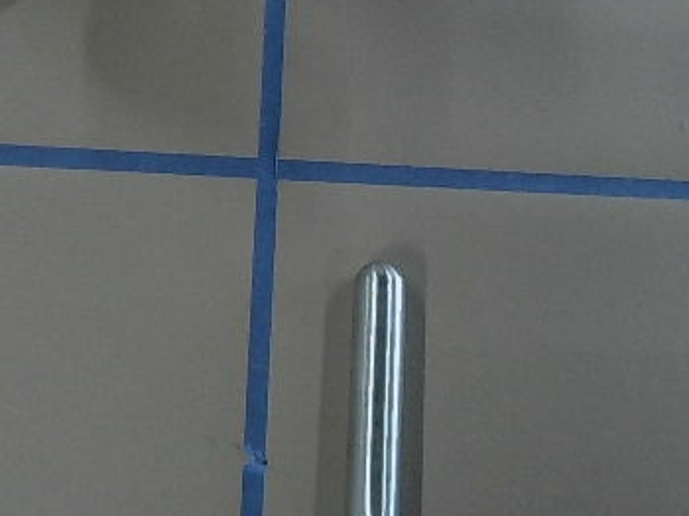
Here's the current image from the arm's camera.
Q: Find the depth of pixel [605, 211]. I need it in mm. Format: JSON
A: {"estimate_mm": 445}
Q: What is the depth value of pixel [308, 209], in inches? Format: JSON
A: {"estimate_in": 17.1}
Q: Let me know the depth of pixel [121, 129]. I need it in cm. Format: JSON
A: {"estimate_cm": 43.0}
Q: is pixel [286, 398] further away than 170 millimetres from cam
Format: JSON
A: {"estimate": true}
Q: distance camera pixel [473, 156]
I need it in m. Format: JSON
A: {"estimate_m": 0.442}
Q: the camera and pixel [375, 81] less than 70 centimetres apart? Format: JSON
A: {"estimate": true}
